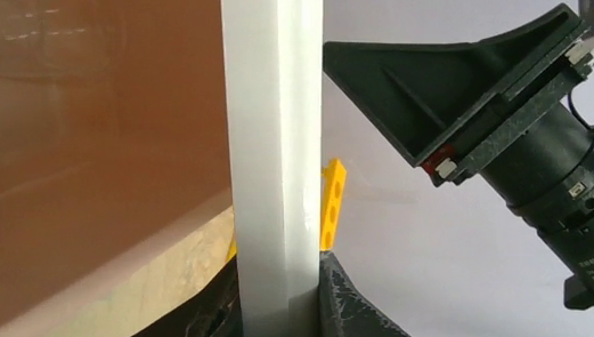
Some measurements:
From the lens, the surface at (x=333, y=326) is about 8.6 cm away.
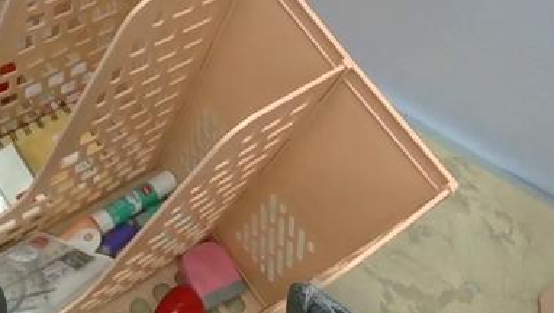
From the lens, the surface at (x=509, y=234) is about 68.5 cm away.
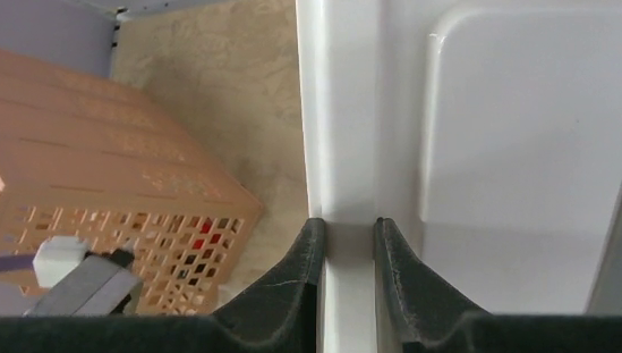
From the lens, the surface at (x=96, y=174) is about 46.2 cm away.
